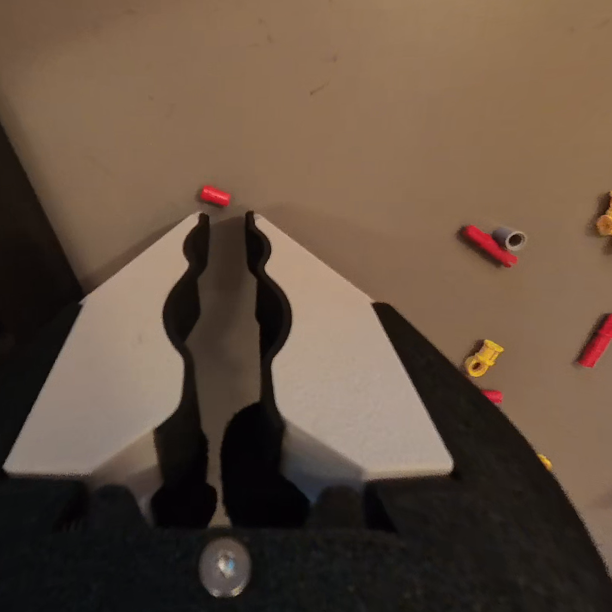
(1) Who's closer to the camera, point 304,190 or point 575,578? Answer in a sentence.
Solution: The nearer one is point 575,578.
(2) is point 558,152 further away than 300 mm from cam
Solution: nope
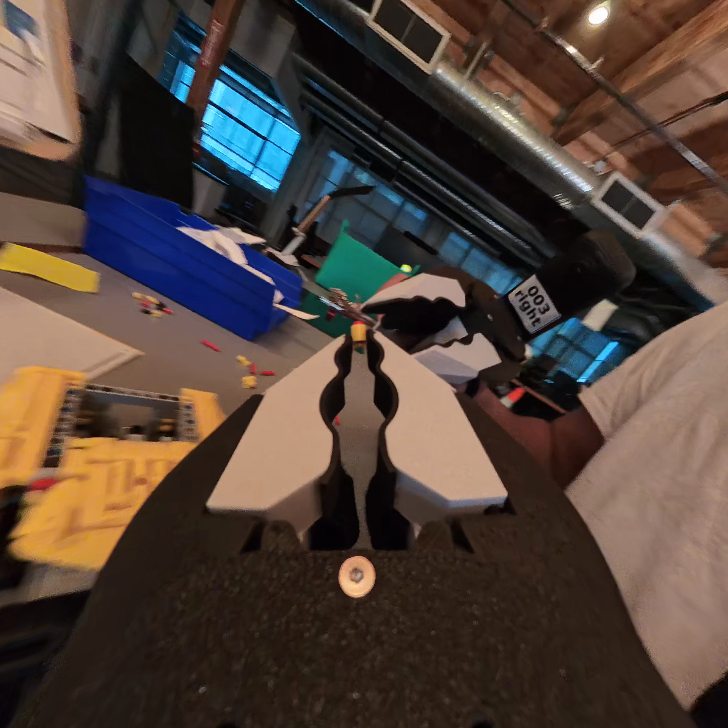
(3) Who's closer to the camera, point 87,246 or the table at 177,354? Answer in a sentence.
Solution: The nearer one is the table at 177,354.
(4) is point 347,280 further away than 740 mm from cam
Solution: yep
